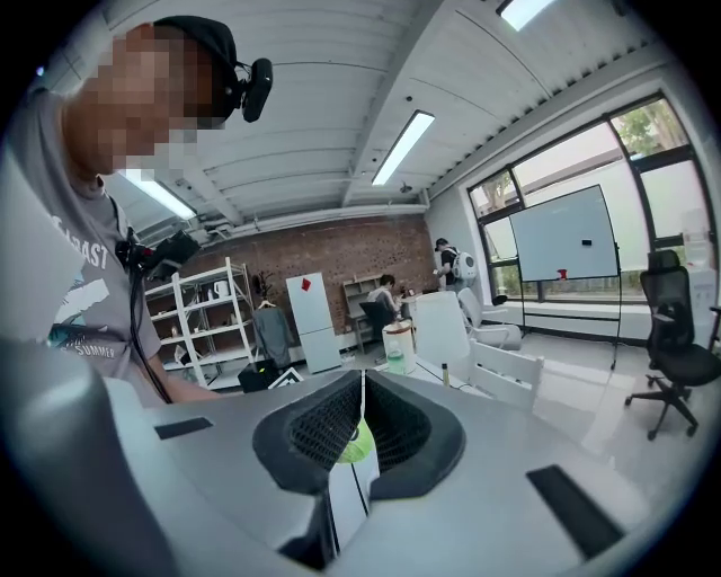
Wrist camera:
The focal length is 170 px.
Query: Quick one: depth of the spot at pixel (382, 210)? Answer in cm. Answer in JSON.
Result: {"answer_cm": 310.8}
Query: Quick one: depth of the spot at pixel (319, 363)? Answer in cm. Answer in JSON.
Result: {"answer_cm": 247.4}
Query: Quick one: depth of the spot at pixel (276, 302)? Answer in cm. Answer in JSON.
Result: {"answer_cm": 289.4}
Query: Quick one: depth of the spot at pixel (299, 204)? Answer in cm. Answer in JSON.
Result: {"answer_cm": 288.6}
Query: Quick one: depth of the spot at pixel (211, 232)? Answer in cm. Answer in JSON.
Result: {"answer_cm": 219.6}
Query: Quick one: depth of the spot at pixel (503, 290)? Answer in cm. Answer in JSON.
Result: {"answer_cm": 267.8}
